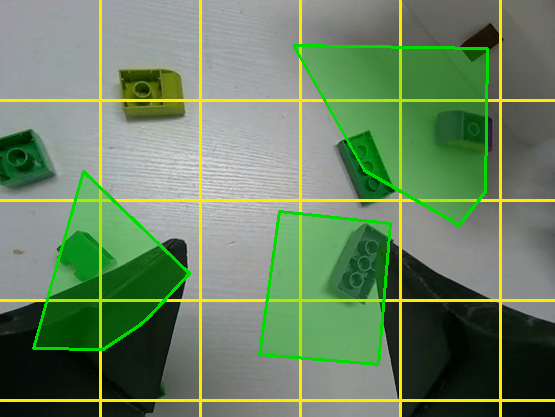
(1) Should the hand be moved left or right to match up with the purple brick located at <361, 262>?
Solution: right
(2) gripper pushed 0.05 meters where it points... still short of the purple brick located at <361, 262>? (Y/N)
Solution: Y
